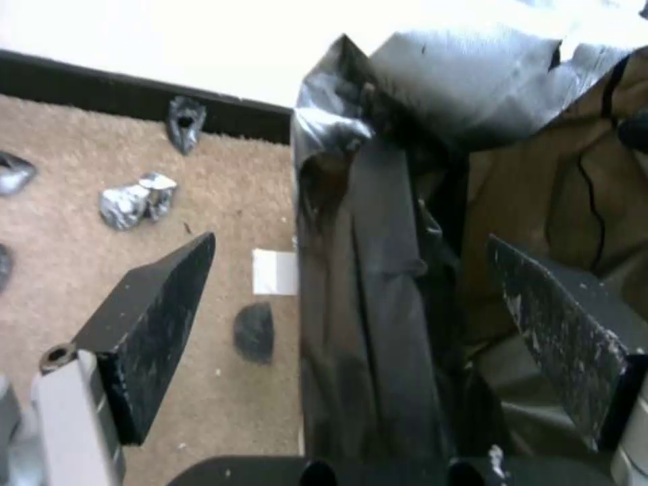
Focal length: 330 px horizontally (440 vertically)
The point at [246, 34] appears at a camera distance of 43.2 centimetres.
Relative to the camera, the point at [196, 67] is deeper than the point at [169, 275] by 36.7 centimetres.
Seen from the camera, the point at [76, 284] lies at a depth of 38.0 centimetres.
